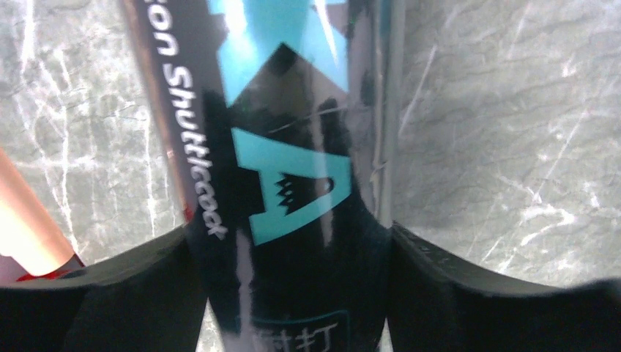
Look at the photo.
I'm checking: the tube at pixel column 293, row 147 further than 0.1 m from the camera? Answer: Nope
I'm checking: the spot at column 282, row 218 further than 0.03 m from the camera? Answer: Yep
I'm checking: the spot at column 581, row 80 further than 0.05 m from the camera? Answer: Yep
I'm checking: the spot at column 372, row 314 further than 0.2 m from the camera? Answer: Nope
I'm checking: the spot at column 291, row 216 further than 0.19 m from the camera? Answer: Nope
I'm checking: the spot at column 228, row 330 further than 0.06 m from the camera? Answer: Yep
